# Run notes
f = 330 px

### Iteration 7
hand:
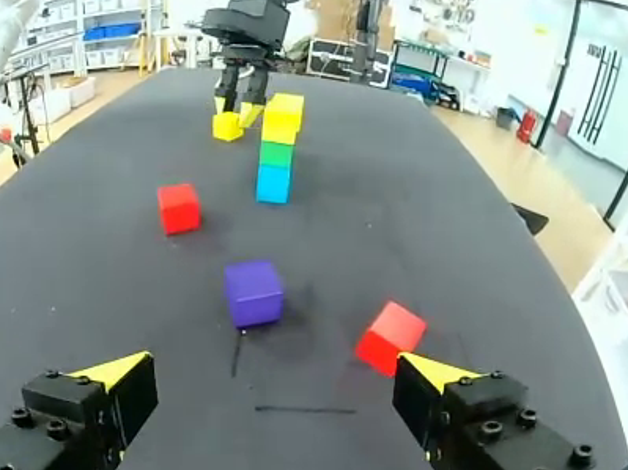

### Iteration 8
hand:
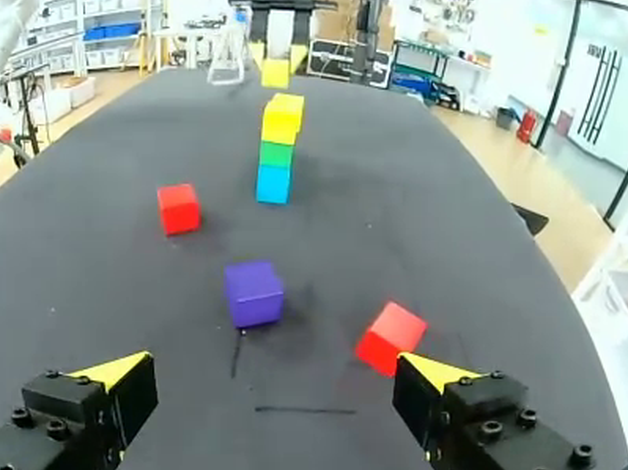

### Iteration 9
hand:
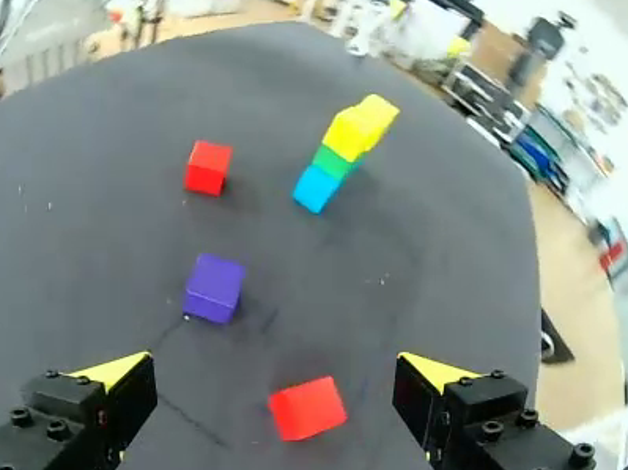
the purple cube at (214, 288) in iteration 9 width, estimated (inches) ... 1.2
